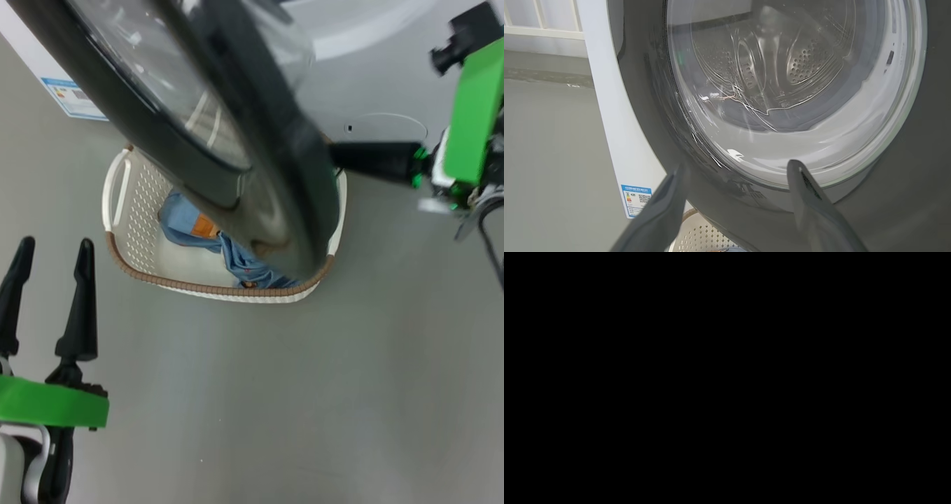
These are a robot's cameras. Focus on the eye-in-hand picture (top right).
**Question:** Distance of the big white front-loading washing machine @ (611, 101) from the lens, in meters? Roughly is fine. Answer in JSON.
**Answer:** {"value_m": 0.43}

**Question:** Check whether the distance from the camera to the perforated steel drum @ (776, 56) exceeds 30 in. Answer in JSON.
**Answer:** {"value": false}

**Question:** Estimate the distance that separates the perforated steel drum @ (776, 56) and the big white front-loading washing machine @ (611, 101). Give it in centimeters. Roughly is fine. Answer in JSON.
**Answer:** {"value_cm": 29}

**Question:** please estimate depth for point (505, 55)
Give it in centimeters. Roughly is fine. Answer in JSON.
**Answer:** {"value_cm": 131}

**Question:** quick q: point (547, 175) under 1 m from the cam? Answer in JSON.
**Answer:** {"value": true}

